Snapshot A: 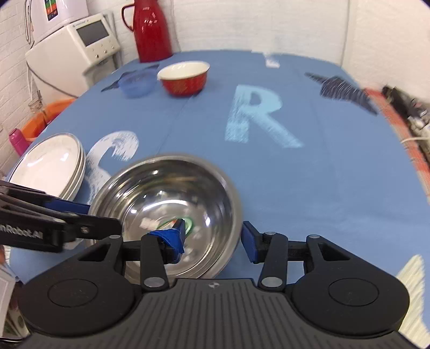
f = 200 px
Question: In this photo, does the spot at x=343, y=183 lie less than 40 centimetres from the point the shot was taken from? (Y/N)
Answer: Y

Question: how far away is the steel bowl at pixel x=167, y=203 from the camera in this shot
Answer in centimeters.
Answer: 18.1

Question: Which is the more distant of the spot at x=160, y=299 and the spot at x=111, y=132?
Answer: spot at x=111, y=132

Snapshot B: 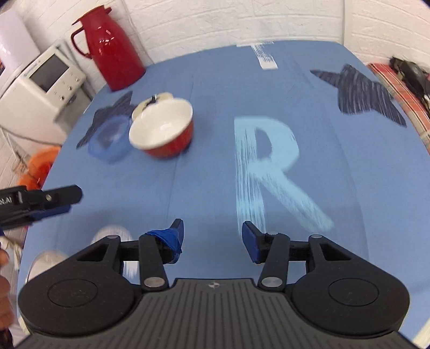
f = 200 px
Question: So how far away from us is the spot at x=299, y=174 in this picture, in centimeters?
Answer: 25.0

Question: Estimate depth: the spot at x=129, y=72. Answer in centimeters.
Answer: 53.0

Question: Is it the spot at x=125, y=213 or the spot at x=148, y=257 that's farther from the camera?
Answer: spot at x=125, y=213

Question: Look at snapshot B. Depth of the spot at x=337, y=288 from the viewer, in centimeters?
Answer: 4.7

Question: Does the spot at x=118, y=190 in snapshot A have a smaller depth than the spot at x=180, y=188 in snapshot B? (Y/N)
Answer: Y

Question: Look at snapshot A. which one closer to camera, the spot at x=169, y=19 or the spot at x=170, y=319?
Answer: spot at x=170, y=319

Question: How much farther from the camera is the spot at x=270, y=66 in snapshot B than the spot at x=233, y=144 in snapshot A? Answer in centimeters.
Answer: 13.0

